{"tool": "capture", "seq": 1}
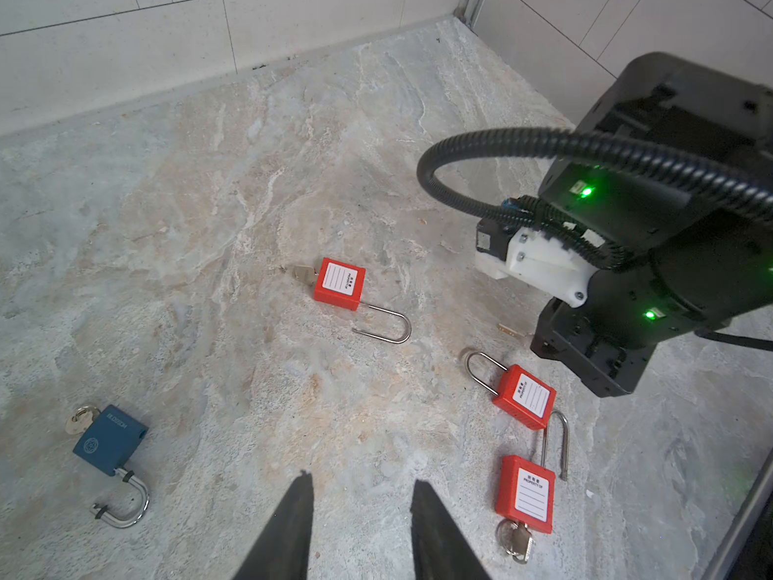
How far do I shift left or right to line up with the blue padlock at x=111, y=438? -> Centering the tool tip on the blue padlock at x=111, y=438 calls for a sideways translation of 18.8cm to the left.
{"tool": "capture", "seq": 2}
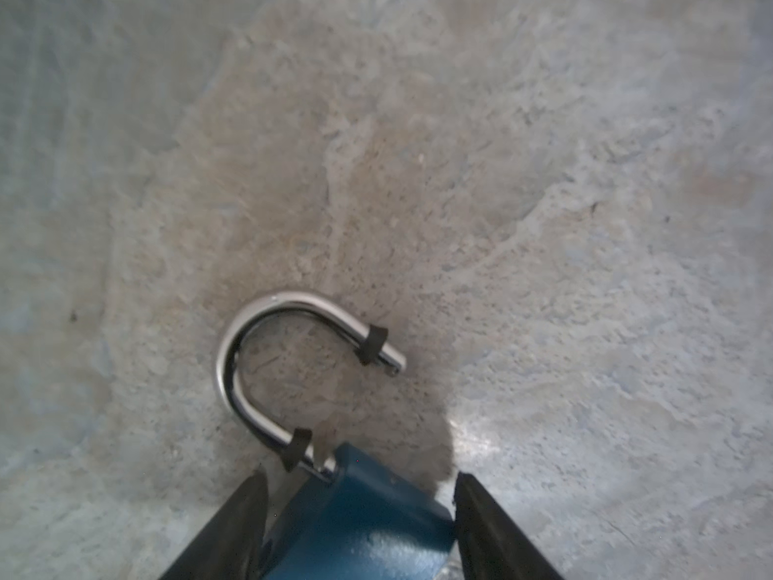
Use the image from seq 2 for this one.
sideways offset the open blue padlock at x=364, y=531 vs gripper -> In the left-right direction, the open blue padlock at x=364, y=531 is displaced from the claw by 0.2cm to the right.
